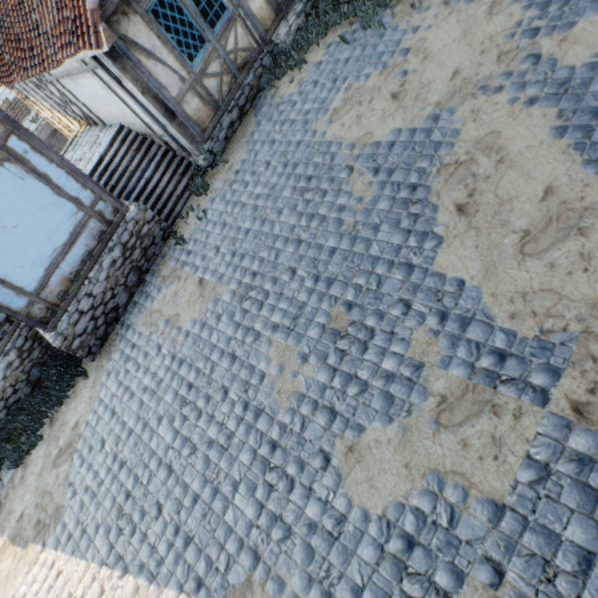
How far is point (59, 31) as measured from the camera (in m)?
7.06

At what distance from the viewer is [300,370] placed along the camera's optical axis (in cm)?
601

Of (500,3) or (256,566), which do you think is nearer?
(256,566)

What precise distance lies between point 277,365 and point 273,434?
101cm

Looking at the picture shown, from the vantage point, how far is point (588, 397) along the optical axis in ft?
14.2

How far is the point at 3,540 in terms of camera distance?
295 inches

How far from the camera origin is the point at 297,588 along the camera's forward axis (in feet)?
15.4

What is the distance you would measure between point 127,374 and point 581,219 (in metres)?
7.36

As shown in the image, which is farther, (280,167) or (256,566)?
(280,167)

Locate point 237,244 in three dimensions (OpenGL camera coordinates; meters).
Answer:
(-1.18, 1.01, -7.95)

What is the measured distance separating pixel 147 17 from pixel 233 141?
9.08 ft

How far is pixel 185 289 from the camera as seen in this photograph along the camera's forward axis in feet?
26.7

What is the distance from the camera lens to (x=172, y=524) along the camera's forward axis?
19.2ft

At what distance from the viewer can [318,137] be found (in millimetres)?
8145

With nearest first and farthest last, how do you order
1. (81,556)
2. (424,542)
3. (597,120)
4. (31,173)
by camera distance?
(424,542) → (597,120) → (81,556) → (31,173)

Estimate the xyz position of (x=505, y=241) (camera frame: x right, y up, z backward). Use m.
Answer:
(2.43, 0.67, -5.46)

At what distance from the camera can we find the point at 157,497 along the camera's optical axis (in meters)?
6.20

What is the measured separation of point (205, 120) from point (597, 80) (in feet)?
22.2

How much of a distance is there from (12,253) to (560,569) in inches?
343

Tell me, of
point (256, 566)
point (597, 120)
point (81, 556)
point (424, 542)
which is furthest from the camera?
point (81, 556)

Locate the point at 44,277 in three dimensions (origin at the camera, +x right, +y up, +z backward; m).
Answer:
(-4.87, 0.40, -7.67)

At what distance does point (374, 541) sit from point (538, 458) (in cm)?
184
